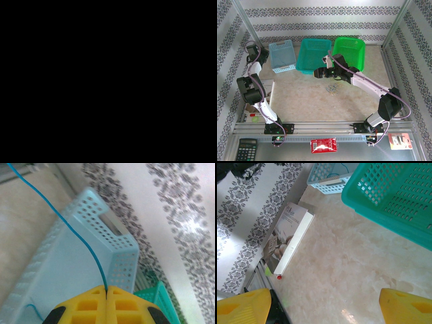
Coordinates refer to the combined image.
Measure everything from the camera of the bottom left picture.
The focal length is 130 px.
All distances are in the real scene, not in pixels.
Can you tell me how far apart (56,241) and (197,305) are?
517 millimetres

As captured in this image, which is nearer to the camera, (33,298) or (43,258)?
(43,258)

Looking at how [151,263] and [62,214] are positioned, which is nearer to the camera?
[62,214]

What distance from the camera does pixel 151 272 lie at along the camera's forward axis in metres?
0.434

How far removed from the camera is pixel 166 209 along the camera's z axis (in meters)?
0.286

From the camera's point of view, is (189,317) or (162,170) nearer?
(162,170)

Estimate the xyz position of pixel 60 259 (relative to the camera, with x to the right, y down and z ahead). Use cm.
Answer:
(-8.7, 2.9, 26.0)

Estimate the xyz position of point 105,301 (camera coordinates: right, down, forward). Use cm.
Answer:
(0.0, 3.0, 7.0)

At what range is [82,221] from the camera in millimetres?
307

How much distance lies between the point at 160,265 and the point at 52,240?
0.325 m

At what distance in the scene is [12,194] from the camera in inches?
8.58

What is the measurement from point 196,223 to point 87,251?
24.7 centimetres

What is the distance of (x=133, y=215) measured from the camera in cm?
32.5

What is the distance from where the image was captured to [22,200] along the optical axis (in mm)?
227

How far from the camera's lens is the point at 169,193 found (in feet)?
0.861

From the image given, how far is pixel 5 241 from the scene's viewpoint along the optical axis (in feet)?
0.653

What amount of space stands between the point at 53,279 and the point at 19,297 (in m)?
0.084
